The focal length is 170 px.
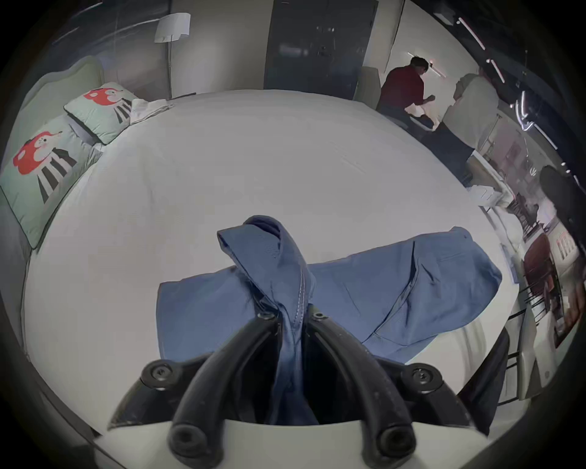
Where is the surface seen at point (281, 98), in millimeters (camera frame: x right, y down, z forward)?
(-55, -666, 678)

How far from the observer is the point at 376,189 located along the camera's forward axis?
303mm

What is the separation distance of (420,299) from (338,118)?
2.171 ft

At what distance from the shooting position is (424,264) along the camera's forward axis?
19.3 cm

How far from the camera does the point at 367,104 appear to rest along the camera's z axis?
1.092 m

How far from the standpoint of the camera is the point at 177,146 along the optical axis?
0.323 meters

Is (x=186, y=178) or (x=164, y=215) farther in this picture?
(x=186, y=178)

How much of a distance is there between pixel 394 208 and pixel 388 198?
28 millimetres

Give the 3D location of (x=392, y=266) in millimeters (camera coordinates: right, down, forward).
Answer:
(122, 39, 190)

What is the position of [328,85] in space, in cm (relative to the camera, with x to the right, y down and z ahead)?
(53.4, -225.5, 196.1)

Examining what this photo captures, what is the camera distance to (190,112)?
491mm

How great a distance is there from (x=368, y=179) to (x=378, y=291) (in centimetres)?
23.8

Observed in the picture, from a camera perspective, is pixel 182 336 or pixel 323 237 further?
pixel 323 237

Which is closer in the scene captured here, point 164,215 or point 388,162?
point 164,215

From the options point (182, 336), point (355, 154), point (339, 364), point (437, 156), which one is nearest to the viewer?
point (339, 364)

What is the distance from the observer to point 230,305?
0.482ft

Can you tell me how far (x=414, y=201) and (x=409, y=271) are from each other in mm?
196

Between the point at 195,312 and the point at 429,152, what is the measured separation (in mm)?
973

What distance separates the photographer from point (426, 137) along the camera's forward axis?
3.968ft

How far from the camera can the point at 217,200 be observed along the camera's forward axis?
0.767ft

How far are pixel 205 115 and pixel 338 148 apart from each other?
1.555 feet

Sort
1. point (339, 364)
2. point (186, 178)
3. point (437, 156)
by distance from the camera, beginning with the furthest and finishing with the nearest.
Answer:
point (437, 156) > point (186, 178) > point (339, 364)

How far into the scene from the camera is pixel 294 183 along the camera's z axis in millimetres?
276
